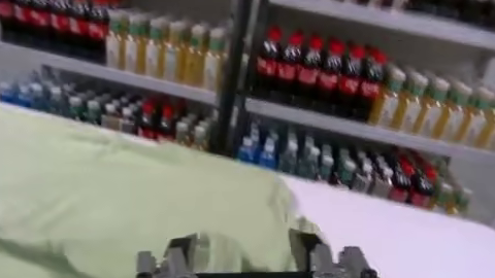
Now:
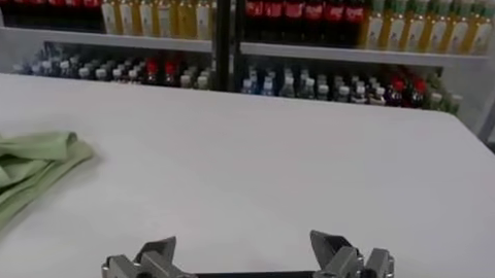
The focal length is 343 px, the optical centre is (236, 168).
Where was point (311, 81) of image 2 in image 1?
[316, 151]
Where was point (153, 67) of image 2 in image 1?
[149, 108]
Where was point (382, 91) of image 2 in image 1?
[389, 172]
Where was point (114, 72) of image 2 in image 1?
[108, 107]
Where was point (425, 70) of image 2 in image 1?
[434, 156]
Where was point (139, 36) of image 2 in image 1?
[141, 75]
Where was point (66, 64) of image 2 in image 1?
[58, 90]
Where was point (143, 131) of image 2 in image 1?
[105, 199]
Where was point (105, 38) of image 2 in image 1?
[105, 71]
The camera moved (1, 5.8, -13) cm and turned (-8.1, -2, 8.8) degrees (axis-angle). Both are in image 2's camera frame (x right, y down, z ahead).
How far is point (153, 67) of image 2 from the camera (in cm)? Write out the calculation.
Match in image 1: (149, 108)
Lens distortion: small
With the camera's turn undone = (149, 108) rotated by (8.1, 2, -8.8) degrees = (147, 71)
Shift in x = 147 - 153 = -6 px, too small to triangulate
Depth by eye ~ 141.2 cm
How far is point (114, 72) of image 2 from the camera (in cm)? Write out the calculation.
Match in image 1: (108, 107)
Lens distortion: small
With the camera's turn undone = (108, 107) rotated by (8.1, 2, -8.8) degrees = (106, 77)
Shift in x = 106 - 114 = -8 px, too small to triangulate
Depth by eye ~ 142.2 cm
